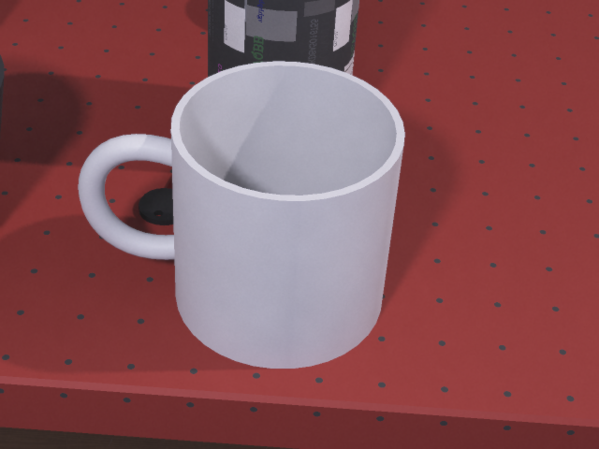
In camera coordinates, the point at (488, 345) has a depth of 45.4 cm.
Taking depth into account, the point at (542, 15) and the mug near (264, 245) are 31.8 cm apart.
The point at (166, 270) and the point at (488, 345) sit about 13.5 cm from each other.
Of the two, the mug near (264, 245) and the point at (410, 173), the farther is the point at (410, 173).
The distance from the camera to the point at (376, 311) is 45.4 cm.
The photo places the point at (115, 74) at a depth of 58.3 cm.
Measured from the camera, the point at (542, 15) sits behind the point at (166, 270) by 17.2 cm.
